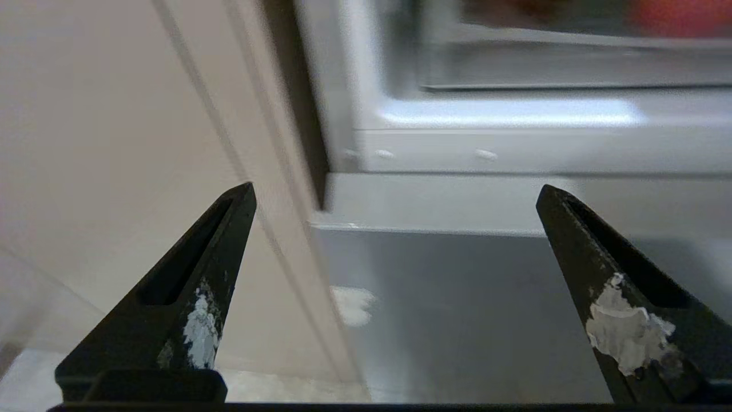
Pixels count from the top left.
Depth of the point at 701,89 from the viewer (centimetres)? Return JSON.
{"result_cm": 29}
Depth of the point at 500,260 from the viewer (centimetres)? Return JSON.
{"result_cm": 30}
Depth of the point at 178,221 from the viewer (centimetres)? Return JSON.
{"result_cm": 35}
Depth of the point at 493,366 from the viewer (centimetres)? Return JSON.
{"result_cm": 44}
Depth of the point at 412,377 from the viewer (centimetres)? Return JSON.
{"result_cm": 47}
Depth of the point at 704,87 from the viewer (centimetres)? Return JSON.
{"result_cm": 29}
